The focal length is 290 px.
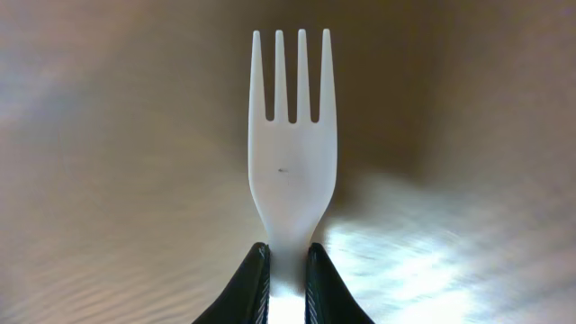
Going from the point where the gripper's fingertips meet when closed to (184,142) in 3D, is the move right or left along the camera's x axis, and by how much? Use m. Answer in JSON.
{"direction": "left", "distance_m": 0.041}

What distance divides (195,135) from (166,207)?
38 millimetres

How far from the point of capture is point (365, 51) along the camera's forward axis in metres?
0.092

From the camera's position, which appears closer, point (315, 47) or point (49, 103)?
point (315, 47)

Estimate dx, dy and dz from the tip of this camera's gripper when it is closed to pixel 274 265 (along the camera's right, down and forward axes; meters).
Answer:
(-0.004, 0.000, 0.003)

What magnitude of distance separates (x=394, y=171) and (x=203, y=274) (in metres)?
0.096

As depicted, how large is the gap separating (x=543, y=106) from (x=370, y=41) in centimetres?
5.3

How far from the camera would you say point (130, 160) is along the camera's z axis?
129 mm

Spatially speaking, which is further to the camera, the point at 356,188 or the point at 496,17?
the point at 356,188

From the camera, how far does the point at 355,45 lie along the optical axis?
0.092 m

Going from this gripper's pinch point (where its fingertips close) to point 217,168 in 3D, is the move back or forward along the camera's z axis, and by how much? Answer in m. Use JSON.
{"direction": "forward", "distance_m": 0.023}

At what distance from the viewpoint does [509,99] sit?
8.5 centimetres

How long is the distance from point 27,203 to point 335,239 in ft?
0.542

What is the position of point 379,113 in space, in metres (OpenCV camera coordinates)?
(0.031, -0.015, 0.095)

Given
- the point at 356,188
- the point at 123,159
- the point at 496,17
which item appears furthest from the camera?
the point at 123,159

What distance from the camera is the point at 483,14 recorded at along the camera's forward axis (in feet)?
0.266

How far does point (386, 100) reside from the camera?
0.094m

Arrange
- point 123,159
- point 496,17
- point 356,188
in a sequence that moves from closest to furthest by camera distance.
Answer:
point 496,17
point 356,188
point 123,159

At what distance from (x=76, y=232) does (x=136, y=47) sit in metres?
0.104

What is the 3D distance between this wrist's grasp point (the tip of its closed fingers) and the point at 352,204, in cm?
3.3

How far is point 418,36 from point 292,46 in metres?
0.039

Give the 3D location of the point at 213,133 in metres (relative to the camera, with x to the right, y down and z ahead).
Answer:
(-0.028, -0.011, 0.114)

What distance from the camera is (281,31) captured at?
9.7 centimetres

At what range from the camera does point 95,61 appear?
12.1 centimetres

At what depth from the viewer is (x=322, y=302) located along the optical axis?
6.0 cm

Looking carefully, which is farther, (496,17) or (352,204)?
(352,204)

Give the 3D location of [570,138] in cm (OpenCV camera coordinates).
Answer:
(8.2, -0.7, 8.3)
